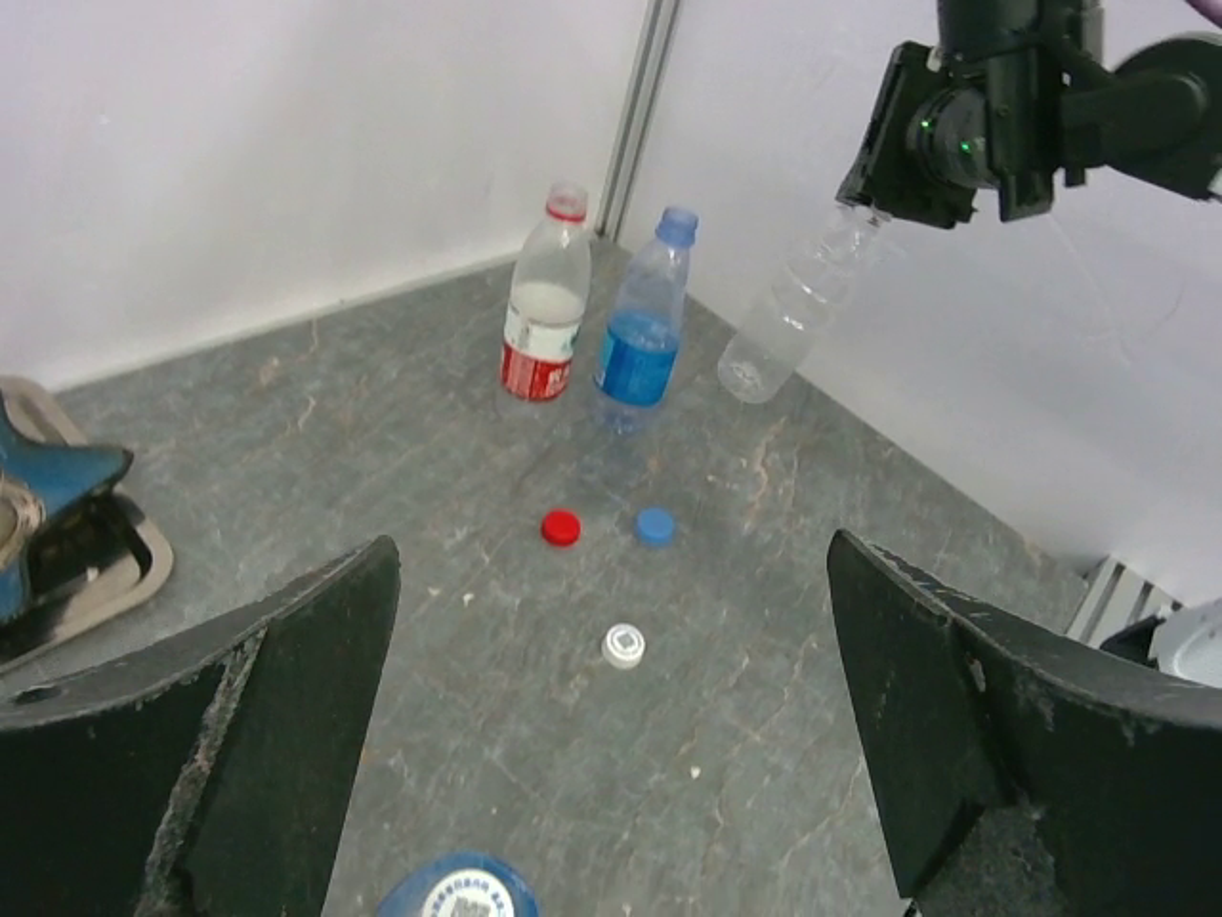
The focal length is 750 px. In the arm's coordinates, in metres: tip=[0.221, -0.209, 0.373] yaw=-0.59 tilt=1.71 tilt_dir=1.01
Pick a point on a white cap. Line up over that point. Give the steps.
White cap: at (625, 640)
Spot straight below the gripper: (502, 888)
Offset right in the picture ≈ 0.084 m
Offset up in the picture ≈ 0.227 m
Picture right, in the arm's axes = (cos(yaw), sin(yaw)) = (cos(-0.59), sin(-0.59)) = (0.831, -0.556)
Picture up, in the arm's axes = (-sin(yaw), cos(yaw)) = (0.556, 0.831)
Move = offset right × picture right + offset up × picture up = 0.084 × (0.831, -0.556) + 0.227 × (0.556, 0.831) = (0.196, 0.142) m
Target = tip + move = (0.221, -0.209) + (0.196, 0.142) = (0.417, -0.067) m
Distance to move = √(0.196² + 0.142²) = 0.242 m
Lined up to begin with (within 0.02 m)? 0.242 ≥ 0.02, so no
